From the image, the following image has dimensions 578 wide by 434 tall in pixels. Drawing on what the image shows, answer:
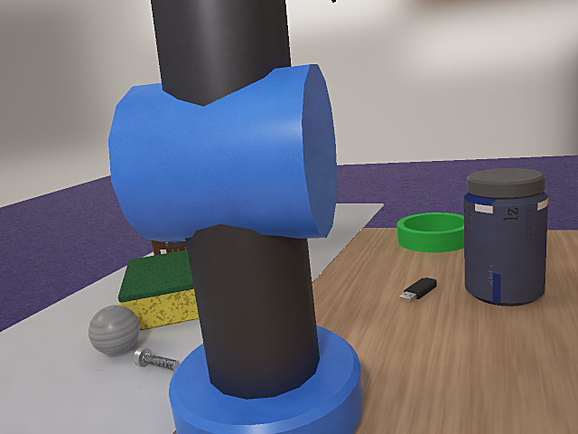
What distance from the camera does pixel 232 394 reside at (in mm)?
288

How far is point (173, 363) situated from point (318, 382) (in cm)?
13.8

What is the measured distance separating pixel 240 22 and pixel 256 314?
0.506ft

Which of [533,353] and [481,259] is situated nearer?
[533,353]

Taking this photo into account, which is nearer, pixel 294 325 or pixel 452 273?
pixel 294 325

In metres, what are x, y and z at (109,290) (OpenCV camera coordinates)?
(-0.213, 0.088, 0.570)

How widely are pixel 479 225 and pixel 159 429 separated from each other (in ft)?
1.001

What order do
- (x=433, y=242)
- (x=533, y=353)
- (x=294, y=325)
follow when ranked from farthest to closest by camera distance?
(x=433, y=242) > (x=533, y=353) > (x=294, y=325)

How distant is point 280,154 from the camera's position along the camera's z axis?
0.742ft

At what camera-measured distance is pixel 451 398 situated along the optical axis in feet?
1.050

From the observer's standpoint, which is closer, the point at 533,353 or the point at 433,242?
the point at 533,353

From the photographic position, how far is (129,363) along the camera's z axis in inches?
15.91

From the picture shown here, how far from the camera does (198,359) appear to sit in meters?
0.333

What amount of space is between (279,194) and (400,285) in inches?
11.95

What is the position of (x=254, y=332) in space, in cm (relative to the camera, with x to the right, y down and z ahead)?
(-2.0, 6.5, 27.2)

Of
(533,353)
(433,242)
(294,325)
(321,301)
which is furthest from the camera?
(433,242)

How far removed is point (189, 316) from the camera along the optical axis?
1.531ft

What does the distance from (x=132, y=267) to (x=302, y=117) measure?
1.194 feet

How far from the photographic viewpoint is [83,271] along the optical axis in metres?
2.717

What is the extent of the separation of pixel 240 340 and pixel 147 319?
0.216m

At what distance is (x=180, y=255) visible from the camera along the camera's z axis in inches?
21.53

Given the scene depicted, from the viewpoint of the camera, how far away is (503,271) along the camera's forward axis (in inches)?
16.48

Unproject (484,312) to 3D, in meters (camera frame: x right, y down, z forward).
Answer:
(0.174, 0.085, 0.426)
